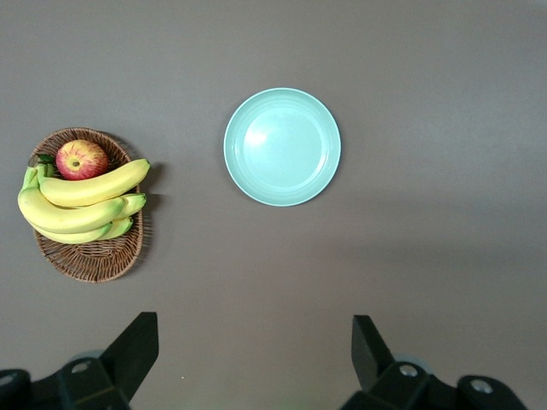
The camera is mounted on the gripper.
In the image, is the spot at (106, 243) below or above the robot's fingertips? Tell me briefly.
The spot at (106, 243) appears above the robot's fingertips in the image.

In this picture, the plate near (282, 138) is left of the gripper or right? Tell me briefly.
Right!

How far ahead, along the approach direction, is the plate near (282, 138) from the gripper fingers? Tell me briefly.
0.425 m forward.

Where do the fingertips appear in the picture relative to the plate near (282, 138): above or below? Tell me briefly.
In the picture, the fingertips are below the plate near (282, 138).

